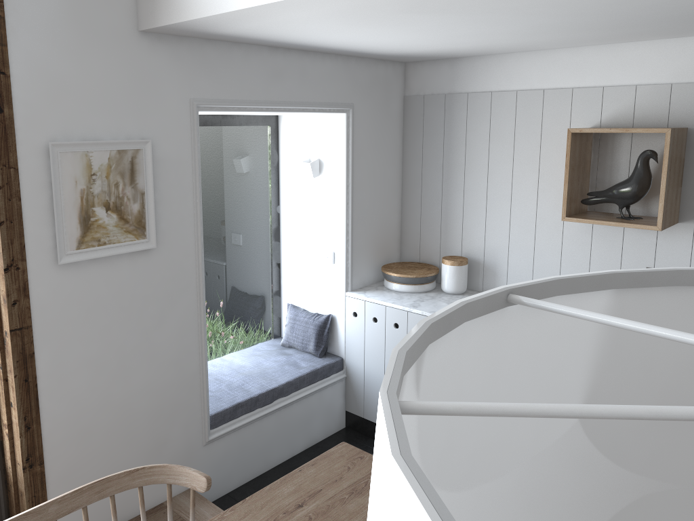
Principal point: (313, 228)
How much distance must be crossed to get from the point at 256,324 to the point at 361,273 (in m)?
0.80

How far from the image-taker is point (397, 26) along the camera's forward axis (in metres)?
2.42

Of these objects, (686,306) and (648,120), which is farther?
(648,120)

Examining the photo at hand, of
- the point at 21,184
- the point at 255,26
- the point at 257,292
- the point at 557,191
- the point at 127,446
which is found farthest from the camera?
the point at 257,292

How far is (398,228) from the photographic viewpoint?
3.99 meters

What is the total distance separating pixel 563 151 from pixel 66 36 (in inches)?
97.9

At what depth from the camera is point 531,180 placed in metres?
3.35

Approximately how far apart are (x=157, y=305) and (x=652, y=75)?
258cm

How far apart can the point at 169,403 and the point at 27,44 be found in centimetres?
166

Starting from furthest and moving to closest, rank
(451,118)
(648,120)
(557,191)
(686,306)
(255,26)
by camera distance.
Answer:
(451,118) → (557,191) → (648,120) → (255,26) → (686,306)

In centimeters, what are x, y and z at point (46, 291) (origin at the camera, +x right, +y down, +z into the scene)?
(-103, 24, 233)

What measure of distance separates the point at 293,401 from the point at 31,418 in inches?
59.0

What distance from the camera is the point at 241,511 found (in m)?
1.60

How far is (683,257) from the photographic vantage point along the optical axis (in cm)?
288

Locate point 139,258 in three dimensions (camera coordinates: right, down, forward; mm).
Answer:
(-754, 132, 2607)

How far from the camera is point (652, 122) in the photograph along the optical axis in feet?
9.53

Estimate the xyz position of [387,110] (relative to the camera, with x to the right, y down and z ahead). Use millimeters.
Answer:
(468, -737, 3761)

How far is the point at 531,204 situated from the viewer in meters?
3.38

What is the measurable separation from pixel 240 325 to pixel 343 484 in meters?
2.23

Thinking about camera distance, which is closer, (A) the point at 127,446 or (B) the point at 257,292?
(A) the point at 127,446

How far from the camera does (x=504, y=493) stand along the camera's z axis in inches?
14.9

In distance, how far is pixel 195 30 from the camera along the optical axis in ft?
8.15

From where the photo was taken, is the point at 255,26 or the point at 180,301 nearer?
the point at 255,26
